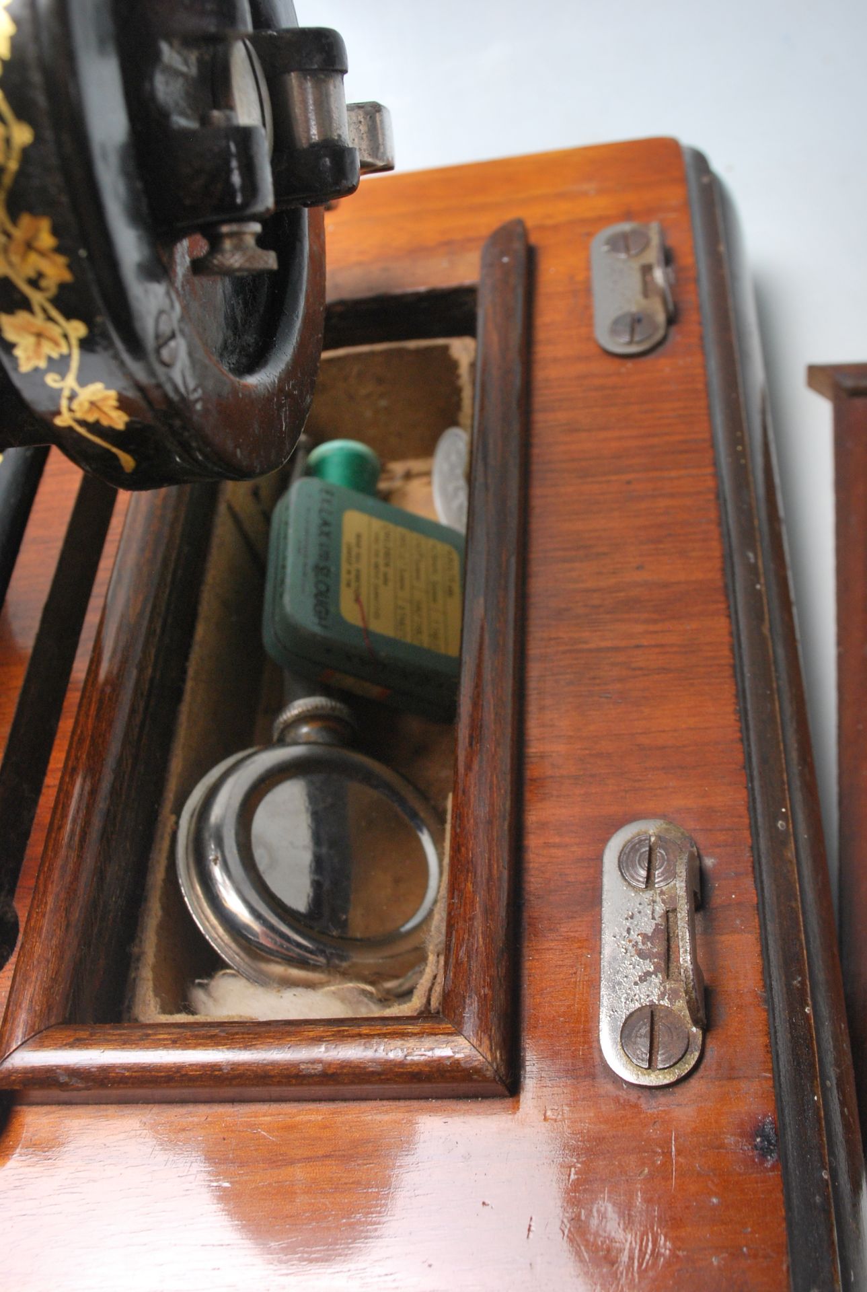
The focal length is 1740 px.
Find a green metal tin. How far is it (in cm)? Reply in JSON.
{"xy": [366, 597], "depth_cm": 38.7}
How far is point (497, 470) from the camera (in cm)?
34.3
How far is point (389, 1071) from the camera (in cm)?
28.4
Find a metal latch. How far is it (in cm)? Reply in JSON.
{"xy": [652, 953], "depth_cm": 29.0}
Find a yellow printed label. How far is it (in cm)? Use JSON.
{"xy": [399, 583], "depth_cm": 39.5}
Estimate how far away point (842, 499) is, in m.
0.405
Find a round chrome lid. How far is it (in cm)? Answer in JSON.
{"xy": [309, 860], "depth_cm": 34.8}
